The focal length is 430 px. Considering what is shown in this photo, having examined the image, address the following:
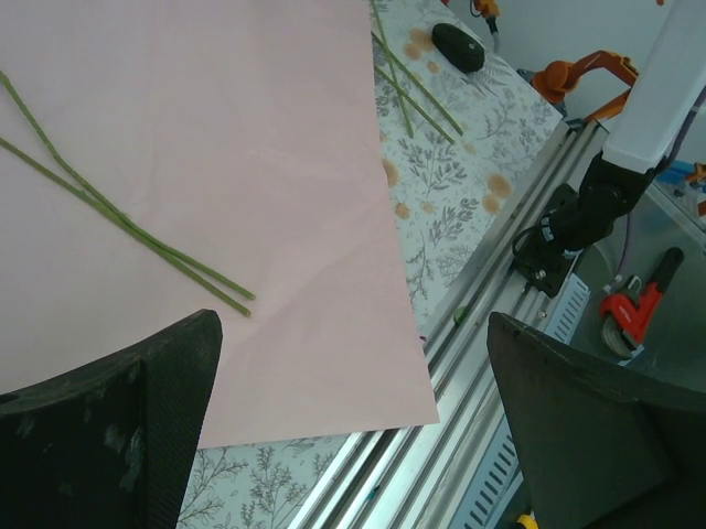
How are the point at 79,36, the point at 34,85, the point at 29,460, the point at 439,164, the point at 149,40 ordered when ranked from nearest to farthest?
the point at 29,460, the point at 34,85, the point at 79,36, the point at 149,40, the point at 439,164

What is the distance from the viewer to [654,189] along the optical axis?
74.9cm

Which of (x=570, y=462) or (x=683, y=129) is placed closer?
(x=570, y=462)

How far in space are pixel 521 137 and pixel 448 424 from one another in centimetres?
45.9

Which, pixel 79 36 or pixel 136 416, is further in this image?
pixel 79 36

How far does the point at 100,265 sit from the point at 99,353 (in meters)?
0.076

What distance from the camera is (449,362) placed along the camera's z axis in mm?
461

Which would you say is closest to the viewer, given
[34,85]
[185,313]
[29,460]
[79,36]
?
[29,460]

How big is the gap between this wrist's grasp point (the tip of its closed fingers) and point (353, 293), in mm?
298

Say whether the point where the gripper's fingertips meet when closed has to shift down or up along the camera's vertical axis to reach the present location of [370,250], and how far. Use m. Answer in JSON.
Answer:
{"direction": "up", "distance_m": 0.035}

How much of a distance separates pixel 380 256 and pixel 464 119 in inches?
11.28

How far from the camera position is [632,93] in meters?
0.434

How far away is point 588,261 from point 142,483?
64.7 cm

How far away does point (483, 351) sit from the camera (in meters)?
0.483

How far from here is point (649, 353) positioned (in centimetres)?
57.9

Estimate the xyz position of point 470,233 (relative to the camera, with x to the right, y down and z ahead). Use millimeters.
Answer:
(153, -41, 544)

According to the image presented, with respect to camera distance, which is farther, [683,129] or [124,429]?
[683,129]

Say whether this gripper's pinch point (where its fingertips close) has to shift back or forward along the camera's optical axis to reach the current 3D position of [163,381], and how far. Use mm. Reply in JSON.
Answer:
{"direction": "back", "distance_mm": 44}

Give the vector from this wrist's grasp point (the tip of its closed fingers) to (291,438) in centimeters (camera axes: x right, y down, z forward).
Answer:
(-5.0, 12.9, 22.0)

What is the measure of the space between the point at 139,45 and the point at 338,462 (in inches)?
18.56

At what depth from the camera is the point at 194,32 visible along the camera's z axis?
49.8cm

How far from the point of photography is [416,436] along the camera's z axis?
1.359ft

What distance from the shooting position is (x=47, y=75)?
1.348ft

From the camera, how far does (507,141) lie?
64.8cm

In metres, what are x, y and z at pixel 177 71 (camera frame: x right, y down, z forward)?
(-0.187, -0.212, 0.468)

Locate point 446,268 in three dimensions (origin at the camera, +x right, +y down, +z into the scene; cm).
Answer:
(11.4, 0.4, 50.6)

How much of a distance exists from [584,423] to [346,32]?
63.3 cm
